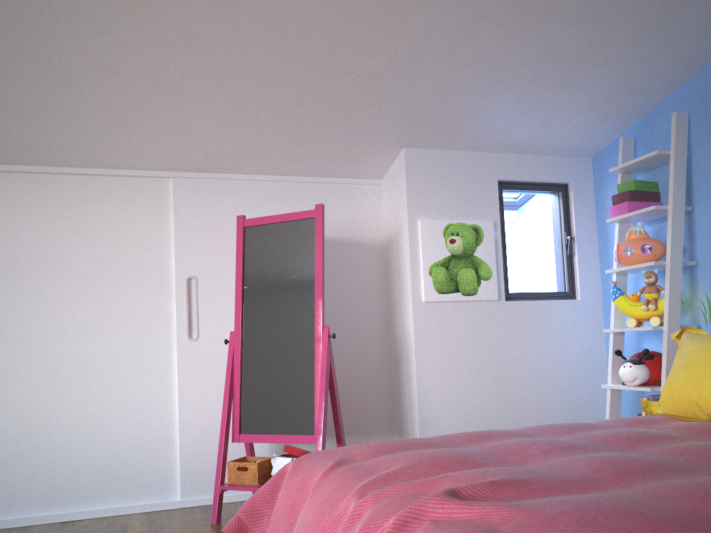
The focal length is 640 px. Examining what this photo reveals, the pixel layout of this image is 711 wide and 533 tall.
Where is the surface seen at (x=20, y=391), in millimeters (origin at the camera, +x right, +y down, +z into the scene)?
(-1639, 611, 3097)

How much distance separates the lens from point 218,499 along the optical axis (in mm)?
2926

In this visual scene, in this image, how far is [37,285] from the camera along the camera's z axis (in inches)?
125

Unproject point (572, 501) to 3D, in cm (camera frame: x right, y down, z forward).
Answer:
(42, 45, 122)

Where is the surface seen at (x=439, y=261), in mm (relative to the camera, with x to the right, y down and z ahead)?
(453, -24, 3450)

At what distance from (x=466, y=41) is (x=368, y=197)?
4.08ft

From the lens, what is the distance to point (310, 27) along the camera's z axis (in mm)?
2544

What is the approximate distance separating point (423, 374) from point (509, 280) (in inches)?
30.6

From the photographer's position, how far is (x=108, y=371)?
3236mm

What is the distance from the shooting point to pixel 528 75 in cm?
301

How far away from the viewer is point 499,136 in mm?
3502

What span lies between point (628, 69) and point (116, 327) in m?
2.81

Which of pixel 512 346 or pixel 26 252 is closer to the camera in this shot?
pixel 26 252

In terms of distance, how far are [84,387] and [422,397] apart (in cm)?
172

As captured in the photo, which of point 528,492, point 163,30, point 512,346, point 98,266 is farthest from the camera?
point 512,346

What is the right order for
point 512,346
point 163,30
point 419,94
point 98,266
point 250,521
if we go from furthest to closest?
1. point 512,346
2. point 98,266
3. point 419,94
4. point 163,30
5. point 250,521

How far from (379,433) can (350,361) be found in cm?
44

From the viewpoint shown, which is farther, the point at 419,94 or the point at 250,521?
the point at 419,94

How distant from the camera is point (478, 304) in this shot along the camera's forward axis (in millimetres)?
3509

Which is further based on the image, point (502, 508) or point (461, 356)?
point (461, 356)

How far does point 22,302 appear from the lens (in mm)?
3156

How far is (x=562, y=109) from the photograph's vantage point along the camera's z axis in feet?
10.9

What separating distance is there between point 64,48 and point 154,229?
112cm
